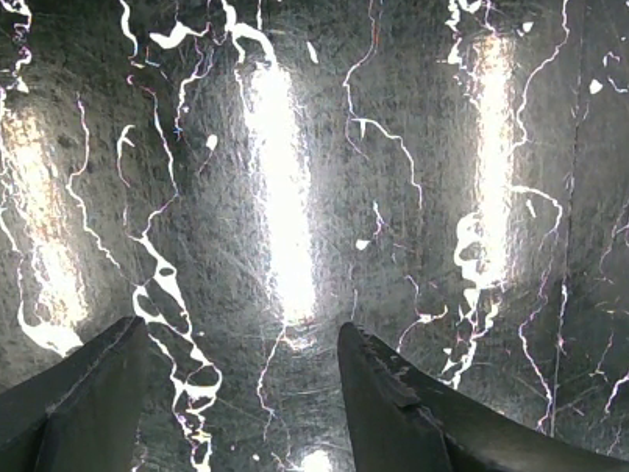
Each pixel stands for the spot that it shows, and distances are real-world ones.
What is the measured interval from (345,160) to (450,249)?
75mm

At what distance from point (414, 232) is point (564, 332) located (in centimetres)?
11.5

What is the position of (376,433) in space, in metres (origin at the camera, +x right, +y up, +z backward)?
(0.011, -0.036, -0.110)

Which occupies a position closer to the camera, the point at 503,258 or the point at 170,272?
the point at 170,272

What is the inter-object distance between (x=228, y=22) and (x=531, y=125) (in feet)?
0.510

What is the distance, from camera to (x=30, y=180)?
25.9 cm

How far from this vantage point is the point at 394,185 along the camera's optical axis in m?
0.303

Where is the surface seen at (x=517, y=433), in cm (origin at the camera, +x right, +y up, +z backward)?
(2.7, -2.7, -8.5)

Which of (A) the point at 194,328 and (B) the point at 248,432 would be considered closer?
(A) the point at 194,328

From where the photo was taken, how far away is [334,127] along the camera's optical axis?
287 mm

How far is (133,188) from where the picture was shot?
272mm

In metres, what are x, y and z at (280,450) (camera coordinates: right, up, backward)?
(-0.019, -0.120, -0.335)

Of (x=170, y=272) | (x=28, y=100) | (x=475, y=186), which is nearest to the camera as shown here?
(x=28, y=100)

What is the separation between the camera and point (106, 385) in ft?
0.345

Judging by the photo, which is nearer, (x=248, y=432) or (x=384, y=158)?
(x=384, y=158)

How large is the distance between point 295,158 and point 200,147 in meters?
0.045

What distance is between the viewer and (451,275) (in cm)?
32.7

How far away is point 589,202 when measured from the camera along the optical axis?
1.093 ft

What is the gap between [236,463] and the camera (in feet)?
1.087

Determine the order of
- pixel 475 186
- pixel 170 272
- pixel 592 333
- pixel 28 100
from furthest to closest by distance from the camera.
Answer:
1. pixel 592 333
2. pixel 475 186
3. pixel 170 272
4. pixel 28 100

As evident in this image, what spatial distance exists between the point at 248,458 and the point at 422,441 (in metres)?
0.274

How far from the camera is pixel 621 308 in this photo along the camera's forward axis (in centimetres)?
36.1

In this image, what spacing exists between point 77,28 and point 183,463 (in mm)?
226
